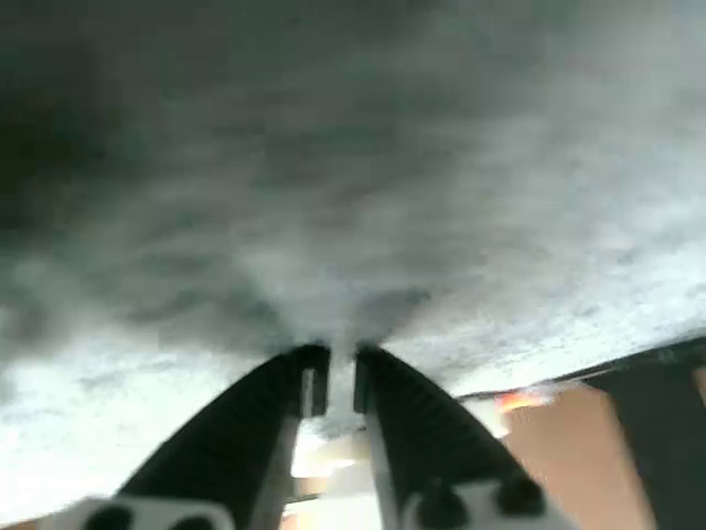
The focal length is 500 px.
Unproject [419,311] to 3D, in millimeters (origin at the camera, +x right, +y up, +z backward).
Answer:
(17, -11, -122)

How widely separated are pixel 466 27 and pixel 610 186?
0.045 metres

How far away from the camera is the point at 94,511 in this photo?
0.237ft

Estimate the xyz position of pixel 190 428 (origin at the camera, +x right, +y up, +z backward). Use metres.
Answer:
(-0.031, -0.031, -0.096)

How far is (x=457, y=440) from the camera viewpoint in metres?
0.093

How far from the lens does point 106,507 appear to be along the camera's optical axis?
0.072 m

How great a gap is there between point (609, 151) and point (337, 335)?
2.85 inches

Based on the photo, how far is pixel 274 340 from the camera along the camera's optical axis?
0.399 ft

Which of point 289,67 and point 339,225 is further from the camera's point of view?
point 339,225

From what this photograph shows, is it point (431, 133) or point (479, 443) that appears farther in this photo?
point (479, 443)

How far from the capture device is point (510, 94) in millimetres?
65

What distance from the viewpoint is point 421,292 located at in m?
0.112

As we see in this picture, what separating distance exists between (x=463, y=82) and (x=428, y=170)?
0.016m

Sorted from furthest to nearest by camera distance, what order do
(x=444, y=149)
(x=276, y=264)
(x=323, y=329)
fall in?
1. (x=323, y=329)
2. (x=276, y=264)
3. (x=444, y=149)

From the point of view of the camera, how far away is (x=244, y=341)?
0.121 m

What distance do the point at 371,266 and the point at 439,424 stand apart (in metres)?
0.033

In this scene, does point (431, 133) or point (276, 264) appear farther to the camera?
point (276, 264)

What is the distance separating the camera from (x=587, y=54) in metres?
0.061

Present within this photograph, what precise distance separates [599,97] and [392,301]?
0.198 ft

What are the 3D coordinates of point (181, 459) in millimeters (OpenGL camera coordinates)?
(-30, -34, -89)

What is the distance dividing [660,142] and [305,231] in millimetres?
58

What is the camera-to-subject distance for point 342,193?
7.9cm

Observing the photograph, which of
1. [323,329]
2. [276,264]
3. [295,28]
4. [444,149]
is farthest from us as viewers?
[323,329]
